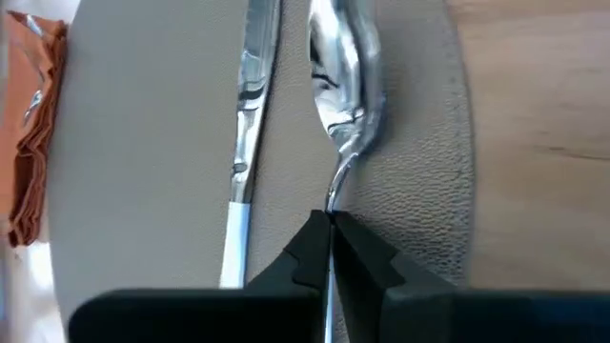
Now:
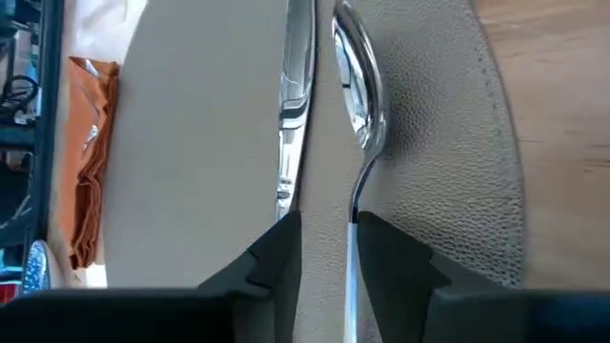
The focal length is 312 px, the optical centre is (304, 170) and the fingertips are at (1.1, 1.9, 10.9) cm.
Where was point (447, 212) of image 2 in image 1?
[406, 211]
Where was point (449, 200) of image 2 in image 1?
[409, 199]
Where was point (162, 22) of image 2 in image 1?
out of view
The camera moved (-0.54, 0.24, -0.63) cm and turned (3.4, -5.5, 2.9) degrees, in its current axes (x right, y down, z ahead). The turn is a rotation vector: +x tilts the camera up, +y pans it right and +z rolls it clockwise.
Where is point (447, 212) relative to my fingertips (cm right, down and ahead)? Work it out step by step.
In image 1: (406, 211)
Lens distortion: small, but the shift is too small to rely on once the turn is undone
Estimated depth ≈ 10.0 cm
Right of the camera = (x − centre x) × depth / focal length = (447 − 304) × 10.0 / 312 = 4.6 cm
Down from the camera = (y − centre y) × depth / focal length = (212 − 170) × 10.0 / 312 = 1.3 cm
Offset = (right, down, depth) − fingertips = (4.6, 1.3, 10.0) − (1.1, 1.9, 10.9) = (3.5, -0.6, -0.9) cm
If I closed now, would that point be between the fingertips? maybe
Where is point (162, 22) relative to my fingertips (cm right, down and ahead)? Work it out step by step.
In image 1: out of view, so can't triangulate
Estimated depth ≈ 25.4 cm
Right of the camera ≈ -11.7 cm
Down from the camera ≈ -12.2 cm
Offset = (right, down, depth) − fingertips = (-11.7, -12.2, 25.4) − (1.1, 1.9, 10.9) = (-12.8, -14.1, 14.5) cm
If I closed now, would that point be between the fingertips? no
